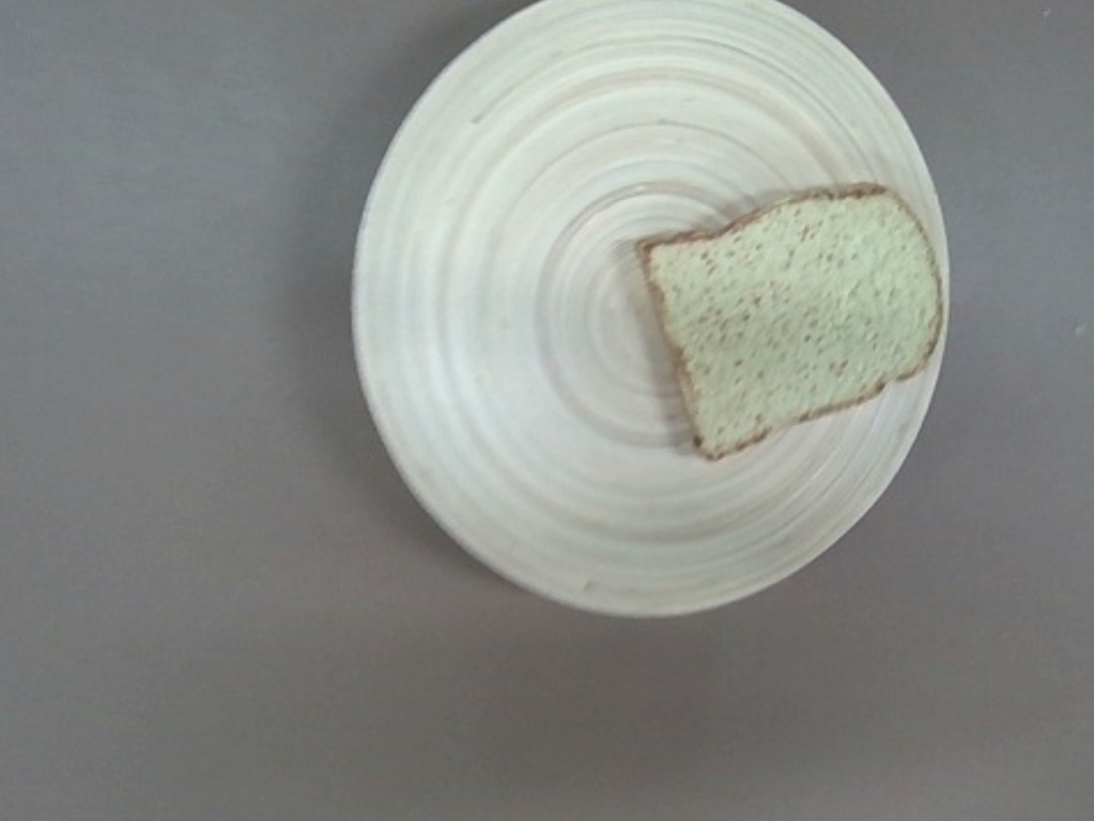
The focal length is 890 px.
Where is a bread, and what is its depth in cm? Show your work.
Position in the image: (803, 307)
Opposite edges: (674, 352), (939, 269)
Apparent size = √((939 - 674)² + (352 - 269)²) = 278 px
Actual size ≈ 14.3 cm
Distance = focal length · actual size / apparent size = 890 · 14.3 / 278 = 45.8 cm
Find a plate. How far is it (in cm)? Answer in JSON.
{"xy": [619, 116], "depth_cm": 42.3}
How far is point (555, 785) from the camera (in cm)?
54.6
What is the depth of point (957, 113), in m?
0.492
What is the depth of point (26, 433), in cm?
40.2
